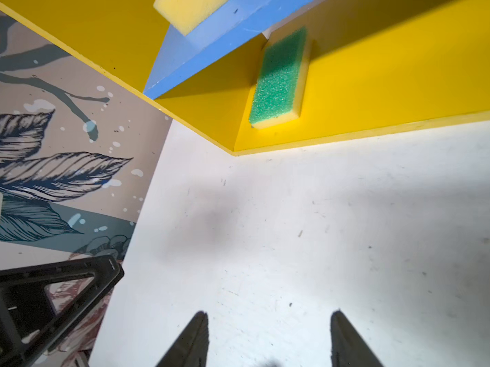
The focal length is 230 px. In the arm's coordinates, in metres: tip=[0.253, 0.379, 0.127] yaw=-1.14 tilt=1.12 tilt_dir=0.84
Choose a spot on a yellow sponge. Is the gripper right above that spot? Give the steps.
Yellow sponge: at (184, 6)
Spot straight below the gripper: (364, 323)
Offset right in the image: about -0.040 m
Offset up in the image: about 0.202 m
Image right, in the arm's axes = (cos(yaw), sin(yaw)) = (cos(-1.14), sin(-1.14)) = (0.418, -0.909)
Image up, in the arm's axes = (-sin(yaw), cos(yaw)) = (0.909, 0.418)
Move = offset right * image right + offset up * image up = -0.040 * (0.418, -0.909) + 0.202 * (0.909, 0.418) = (0.167, 0.121) m
New position = tip + move = (0.253, 0.379) + (0.167, 0.121) = (0.420, 0.500) m
Distance to move = sqrt(0.167^2 + 0.121^2) = 0.206 m
Lined up (within 0.02 m)? 0.206 >= 0.02, so no
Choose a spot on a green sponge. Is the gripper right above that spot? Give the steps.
Green sponge: at (282, 77)
Spot straight below the gripper: (364, 323)
Offset right in the image: about -0.034 m
Offset up in the image: about 0.248 m
Image right, in the arm's axes = (cos(yaw), sin(yaw)) = (cos(-1.14), sin(-1.14)) = (0.418, -0.909)
Image up, in the arm's axes = (-sin(yaw), cos(yaw)) = (0.909, 0.418)
Move = offset right * image right + offset up * image up = -0.034 * (0.418, -0.909) + 0.248 * (0.909, 0.418) = (0.211, 0.135) m
New position = tip + move = (0.253, 0.379) + (0.211, 0.135) = (0.464, 0.514) m
Distance to move = sqrt(0.211^2 + 0.135^2) = 0.250 m
Lined up (within 0.02 m)? 0.250 >= 0.02, so no
